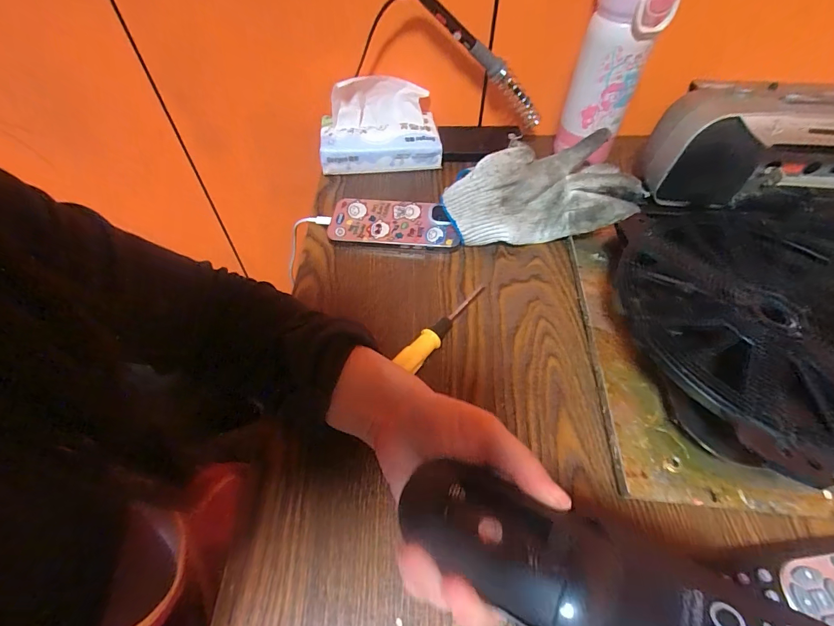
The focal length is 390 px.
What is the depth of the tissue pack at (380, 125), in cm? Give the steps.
Opposite edges: (319, 146), (442, 146)
Physical size across the view ≈ 15.9 cm
Apparent size = 442 - 319 = 123 px
Depth = focal length × physical size / apparent size = 390 × 15.9 / 123 = 50.4 cm
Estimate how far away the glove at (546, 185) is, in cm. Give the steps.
Opposite edges: (451, 224), (638, 179)
Physical size across the view ≈ 20.5 cm
Apparent size = √((638 - 451)² + (224 - 179)²) = 192 px
Depth = focal length × physical size / apparent size = 390 × 20.5 / 192 = 41.6 cm
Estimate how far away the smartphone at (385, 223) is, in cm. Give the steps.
Opposite edges: (327, 227), (459, 234)
Physical size across the view ≈ 14.9 cm
Apparent size = √((459 - 327)² + (234 - 227)²) = 132 px
Depth = focal length × physical size / apparent size = 390 × 14.9 / 132 = 44.0 cm
